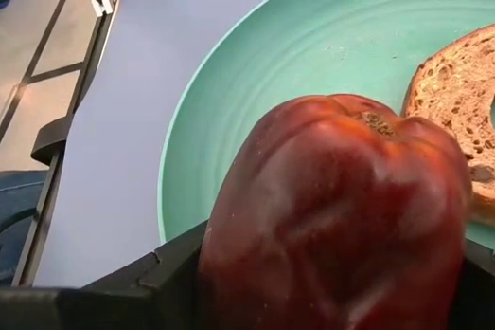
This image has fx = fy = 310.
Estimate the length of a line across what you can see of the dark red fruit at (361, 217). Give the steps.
Physical size ≈ 5.9 cm
Edges: (210, 217), (465, 217)
Size in the image = 465 - 210 = 255 px
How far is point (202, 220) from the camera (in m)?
0.149
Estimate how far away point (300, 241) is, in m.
0.063
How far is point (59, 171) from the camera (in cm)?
23.7
